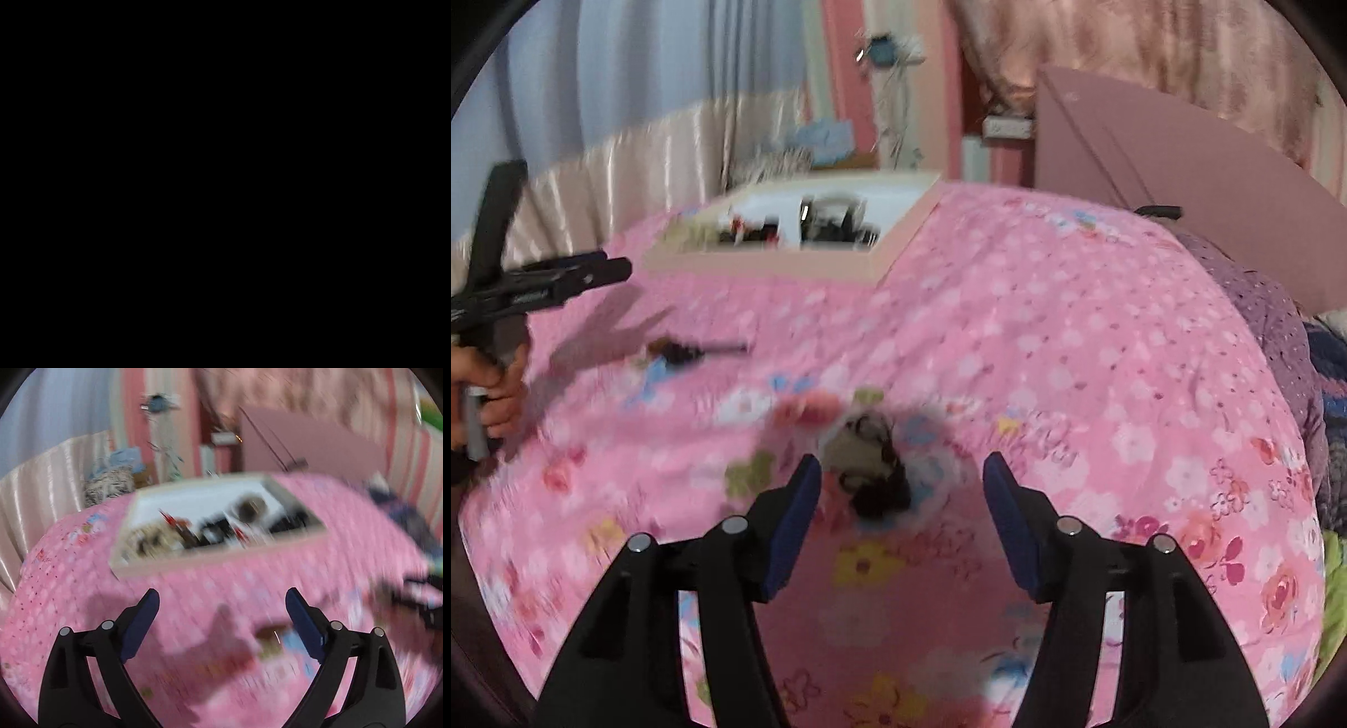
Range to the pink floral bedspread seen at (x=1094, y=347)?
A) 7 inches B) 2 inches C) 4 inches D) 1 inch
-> A
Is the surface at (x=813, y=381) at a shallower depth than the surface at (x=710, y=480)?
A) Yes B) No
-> B
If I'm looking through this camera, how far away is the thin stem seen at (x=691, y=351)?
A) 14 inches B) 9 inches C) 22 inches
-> B
